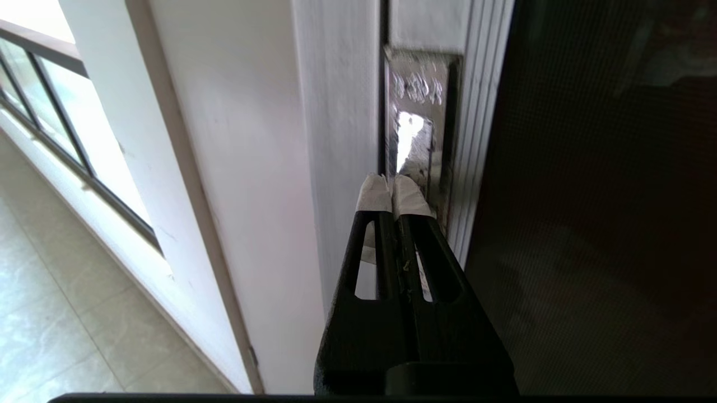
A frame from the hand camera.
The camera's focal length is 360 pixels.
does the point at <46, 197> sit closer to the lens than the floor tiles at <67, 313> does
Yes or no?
no

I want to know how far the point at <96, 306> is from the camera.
179.8cm

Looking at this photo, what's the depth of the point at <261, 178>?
56.0cm

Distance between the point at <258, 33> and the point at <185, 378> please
158.6cm

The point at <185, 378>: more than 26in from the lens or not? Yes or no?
yes

